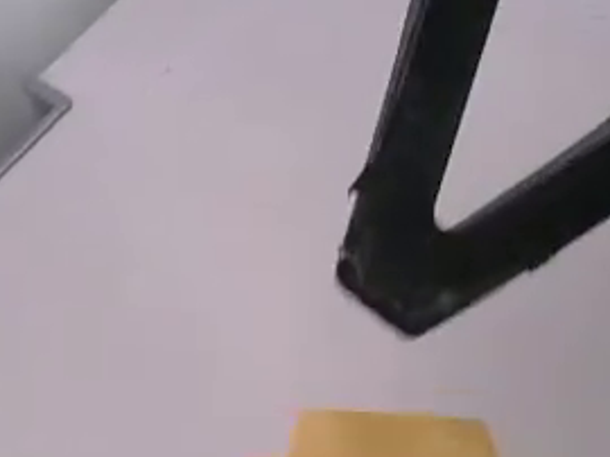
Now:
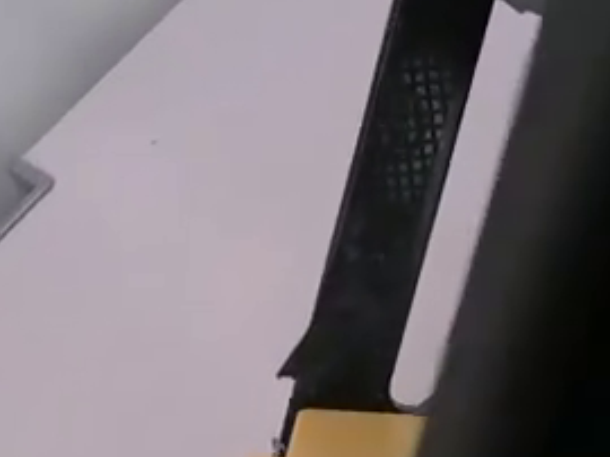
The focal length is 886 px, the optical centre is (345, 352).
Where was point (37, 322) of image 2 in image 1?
[59, 240]
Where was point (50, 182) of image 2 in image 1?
[68, 103]
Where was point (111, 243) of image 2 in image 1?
[131, 165]
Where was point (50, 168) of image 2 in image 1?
[67, 89]
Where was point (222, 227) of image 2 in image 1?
[240, 154]
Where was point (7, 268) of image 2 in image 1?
[28, 186]
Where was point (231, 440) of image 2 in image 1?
[250, 357]
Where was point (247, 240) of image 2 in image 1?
[265, 168]
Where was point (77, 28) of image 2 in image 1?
out of view
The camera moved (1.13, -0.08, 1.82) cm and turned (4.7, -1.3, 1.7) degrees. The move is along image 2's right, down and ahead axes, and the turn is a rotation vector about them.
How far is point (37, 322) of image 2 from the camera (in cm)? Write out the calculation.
Match in image 1: (59, 240)
Lens distortion: small
With the camera's turn undone = (59, 240) rotated by (-4.7, 1.3, -1.7) degrees = (81, 322)
Shift in x = 81 − 37 = 44 px
Pixels from centre = 81 − 345 = -264 px
Depth = (focal length × move right − pixels from centre × move ahead) ÷ shift = (886 × 1.13 − (-264) × 1.82) ÷ 44 = (1001.18 − (-480.48)) ÷ 44 = 1481.66 ÷ 44 = 33.7 cm
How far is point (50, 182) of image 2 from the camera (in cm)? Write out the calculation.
Match in image 1: (68, 103)
Lens distortion: small
With the camera's turn undone = (68, 103) rotated by (-4.7, 1.3, -1.7) degrees = (89, 189)
Shift in x = 89 − 50 = 39 px
Pixels from centre = 89 − 345 = -256 px
Depth = (focal length × move right − pixels from centre × move ahead) ÷ shift = (886 × 1.13 − (-256) × 1.82) ÷ 39 = (1001.18 − (-465.92)) ÷ 39 = 1467.1 ÷ 39 = 37.6 cm
